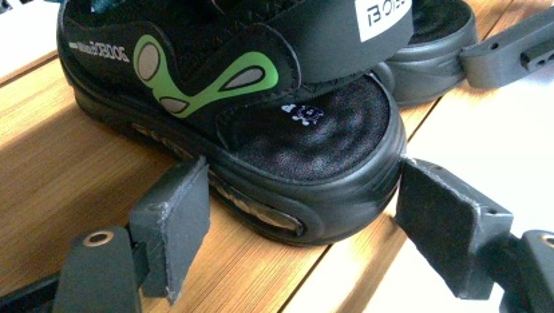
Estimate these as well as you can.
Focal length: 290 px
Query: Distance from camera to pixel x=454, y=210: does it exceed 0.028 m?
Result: yes
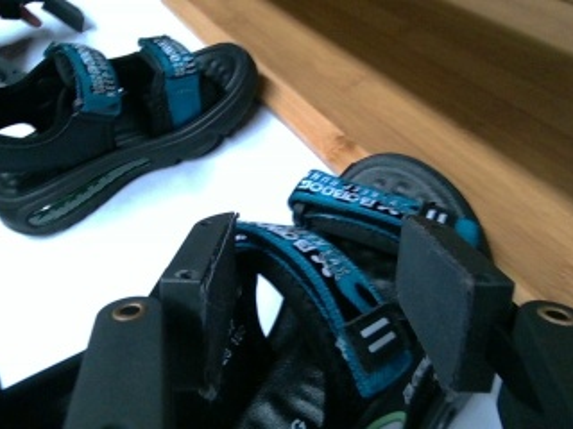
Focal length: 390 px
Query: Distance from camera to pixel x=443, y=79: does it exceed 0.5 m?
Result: no
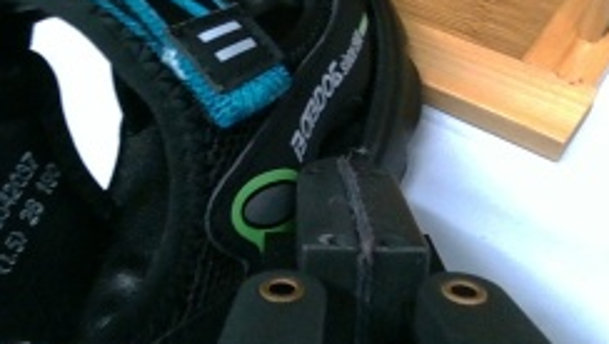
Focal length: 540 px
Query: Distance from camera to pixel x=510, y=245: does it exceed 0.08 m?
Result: yes
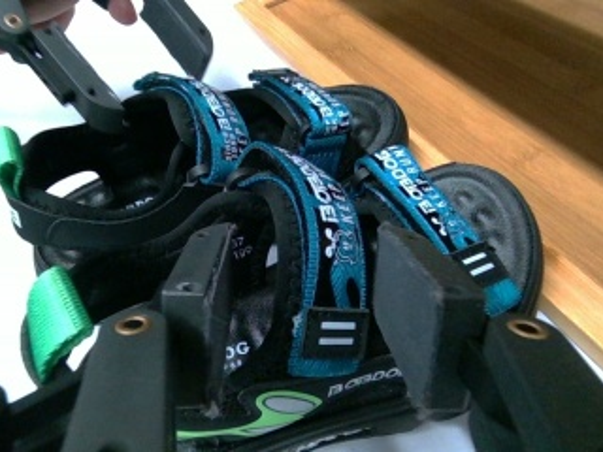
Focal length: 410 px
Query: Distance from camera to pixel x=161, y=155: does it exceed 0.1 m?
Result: yes
